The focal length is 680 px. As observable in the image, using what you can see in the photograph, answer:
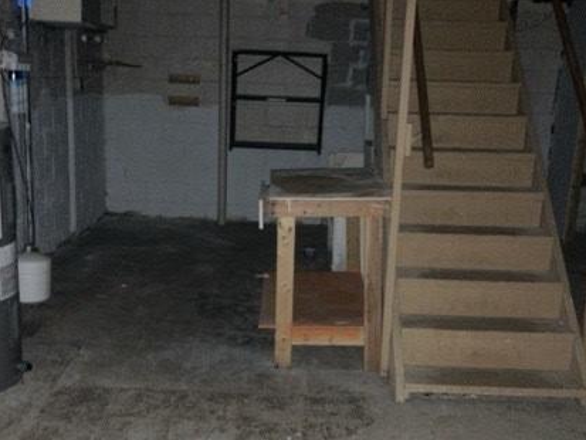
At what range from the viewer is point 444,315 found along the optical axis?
346 cm

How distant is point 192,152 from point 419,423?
183 inches

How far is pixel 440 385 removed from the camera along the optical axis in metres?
3.10

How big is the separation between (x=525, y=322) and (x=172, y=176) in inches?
175

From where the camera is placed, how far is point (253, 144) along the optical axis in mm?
6914

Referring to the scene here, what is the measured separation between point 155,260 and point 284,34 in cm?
272

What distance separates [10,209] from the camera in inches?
118

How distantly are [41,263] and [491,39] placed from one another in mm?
3240

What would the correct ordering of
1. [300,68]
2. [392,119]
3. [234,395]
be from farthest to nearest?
[300,68] > [392,119] > [234,395]

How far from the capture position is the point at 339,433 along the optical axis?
281 centimetres

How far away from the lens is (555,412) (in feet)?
10.1

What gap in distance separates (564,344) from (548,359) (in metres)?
0.10

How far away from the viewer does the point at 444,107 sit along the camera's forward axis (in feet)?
14.0

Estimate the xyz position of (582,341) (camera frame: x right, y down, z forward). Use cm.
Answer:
(138, 58, 328)

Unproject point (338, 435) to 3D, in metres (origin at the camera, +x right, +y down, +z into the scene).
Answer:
(0.19, 0.89, 2.80)

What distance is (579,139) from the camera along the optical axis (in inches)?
246

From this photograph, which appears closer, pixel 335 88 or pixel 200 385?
pixel 200 385

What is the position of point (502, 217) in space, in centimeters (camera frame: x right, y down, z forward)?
(115, -1, 377)

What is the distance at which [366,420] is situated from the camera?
2931 millimetres

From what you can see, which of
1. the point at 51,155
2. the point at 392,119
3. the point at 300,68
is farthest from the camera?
the point at 300,68

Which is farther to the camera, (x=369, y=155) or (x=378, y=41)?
(x=369, y=155)

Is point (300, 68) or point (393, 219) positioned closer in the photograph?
point (393, 219)

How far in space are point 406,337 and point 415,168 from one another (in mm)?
1131
